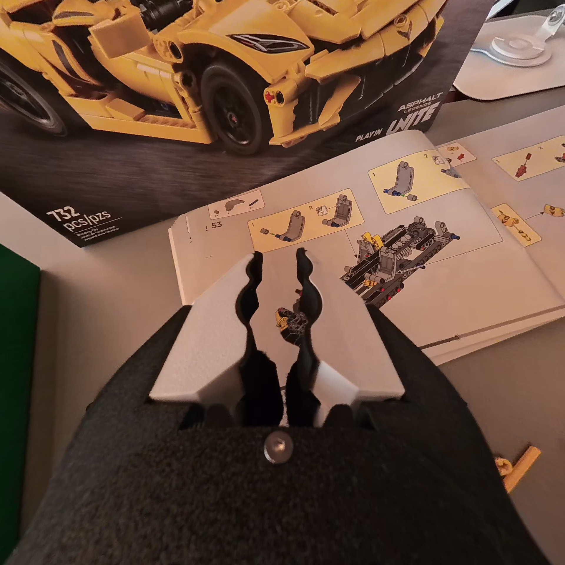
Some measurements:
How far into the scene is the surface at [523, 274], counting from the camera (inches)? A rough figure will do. 7 inches.
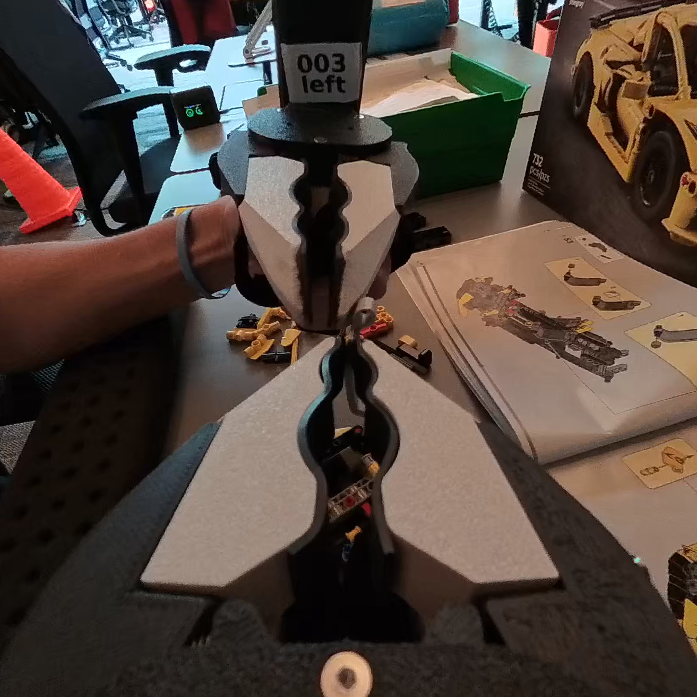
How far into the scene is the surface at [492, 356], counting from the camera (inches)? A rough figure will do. 13 inches.
